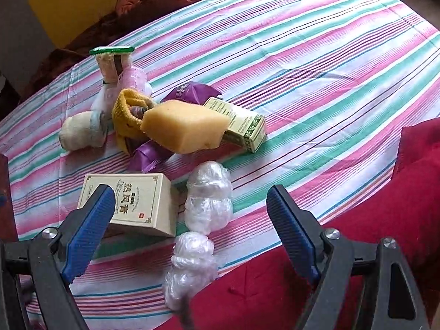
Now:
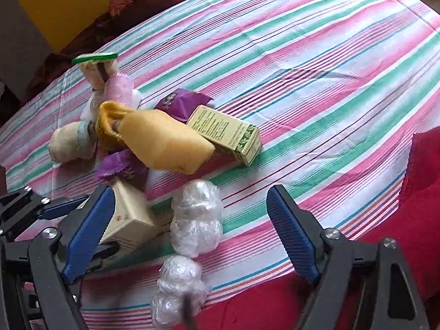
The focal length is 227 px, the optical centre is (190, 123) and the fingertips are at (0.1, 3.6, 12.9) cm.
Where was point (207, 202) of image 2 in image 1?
[220, 181]
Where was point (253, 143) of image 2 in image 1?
[260, 131]
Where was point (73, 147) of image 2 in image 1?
[85, 135]
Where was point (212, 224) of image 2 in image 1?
[224, 202]
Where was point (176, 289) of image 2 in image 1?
[191, 263]
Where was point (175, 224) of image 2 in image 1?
[190, 202]
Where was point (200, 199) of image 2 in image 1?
[213, 178]
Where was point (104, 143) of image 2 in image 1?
[121, 129]
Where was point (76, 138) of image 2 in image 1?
[88, 126]
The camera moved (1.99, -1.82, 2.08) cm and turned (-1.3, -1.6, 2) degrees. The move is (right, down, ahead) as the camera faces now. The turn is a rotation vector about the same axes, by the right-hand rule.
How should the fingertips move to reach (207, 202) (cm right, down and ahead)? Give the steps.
In image 1: (220, 181)
Lens distortion: too large to triangulate
Estimated depth ≈ 17.5 cm
Right of the camera ≈ 1.4 cm
Down from the camera ≈ 6.4 cm
From the fingertips = (right, down, depth) − fingertips = (1.4, 6.4, 17.5) − (0.1, 3.6, 12.9) = (1.3, 2.8, 4.6) cm
Is that point where the fingertips would close? no
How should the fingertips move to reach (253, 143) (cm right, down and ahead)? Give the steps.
In image 1: (260, 131)
Lens distortion: small
With the camera's turn undone = (260, 131) rotated by (1.3, 1.6, -2) degrees = (267, 123)
Parallax in y = 123 − 143 = -20 px
Pixels from centre = 123 − 123 = 0 px
Depth = (focal length × move down − pixels from centre × move ahead) / parallax = (227 × (-1.82) − 0 × 2.08) / (-20) = (-413.14 − 0) / (-20) = -413.14 / (-20) = 20.7 cm
Right of the camera ≈ 5.9 cm
Down from the camera ≈ 1.8 cm
From the fingertips = (right, down, depth) − fingertips = (5.9, 1.8, 20.7) − (0.1, 3.6, 12.9) = (5.8, -1.8, 7.8) cm
Is that point where the fingertips would close? no
